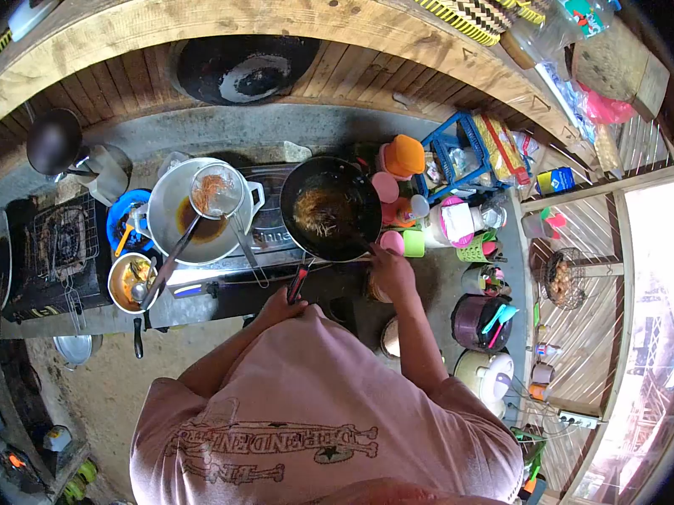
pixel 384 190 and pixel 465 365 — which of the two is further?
pixel 465 365

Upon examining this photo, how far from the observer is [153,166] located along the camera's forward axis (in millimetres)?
735

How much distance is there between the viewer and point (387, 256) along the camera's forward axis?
56.6 centimetres

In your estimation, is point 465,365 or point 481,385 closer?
point 481,385

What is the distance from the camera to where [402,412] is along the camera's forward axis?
25.9 cm

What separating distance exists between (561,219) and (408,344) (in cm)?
105.8

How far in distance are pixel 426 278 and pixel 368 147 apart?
2.149 ft

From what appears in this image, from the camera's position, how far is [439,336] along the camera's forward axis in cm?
114.9

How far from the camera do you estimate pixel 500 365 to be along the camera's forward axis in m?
0.95

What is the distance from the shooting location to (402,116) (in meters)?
0.85

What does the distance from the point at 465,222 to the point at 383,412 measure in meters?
0.90

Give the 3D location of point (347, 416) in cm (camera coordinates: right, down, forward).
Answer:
(1.3, 18.0, 24.4)

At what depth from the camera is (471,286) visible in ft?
3.84

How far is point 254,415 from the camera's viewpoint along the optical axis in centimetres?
22.9

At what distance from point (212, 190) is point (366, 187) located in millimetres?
462

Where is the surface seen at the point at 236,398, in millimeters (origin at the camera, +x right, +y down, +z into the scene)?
(-118, 174, 257)

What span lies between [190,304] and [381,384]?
2.325ft

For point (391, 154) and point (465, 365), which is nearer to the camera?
point (391, 154)

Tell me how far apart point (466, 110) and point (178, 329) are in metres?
1.82

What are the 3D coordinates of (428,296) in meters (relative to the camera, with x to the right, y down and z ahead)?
(0.438, 0.207, 1.172)

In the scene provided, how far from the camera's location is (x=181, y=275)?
2.182 feet
